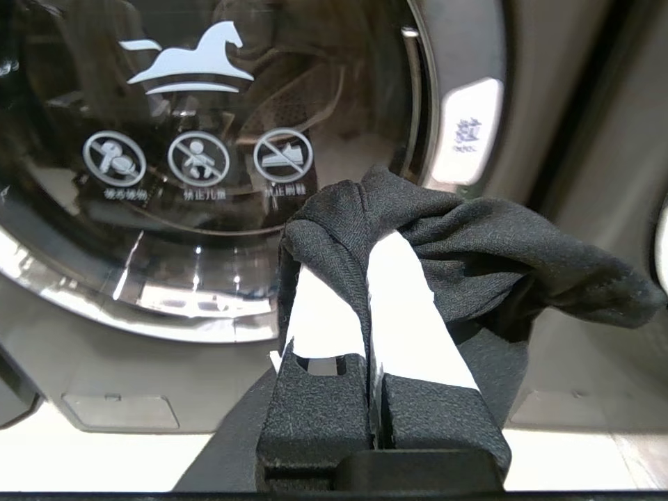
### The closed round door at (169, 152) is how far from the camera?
15.3 in

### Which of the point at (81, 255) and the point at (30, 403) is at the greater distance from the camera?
the point at (30, 403)

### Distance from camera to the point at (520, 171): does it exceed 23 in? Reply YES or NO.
NO

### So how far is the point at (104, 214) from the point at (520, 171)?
16.1 in

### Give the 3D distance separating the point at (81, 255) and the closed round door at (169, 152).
6.6 in

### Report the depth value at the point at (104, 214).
17.1 in

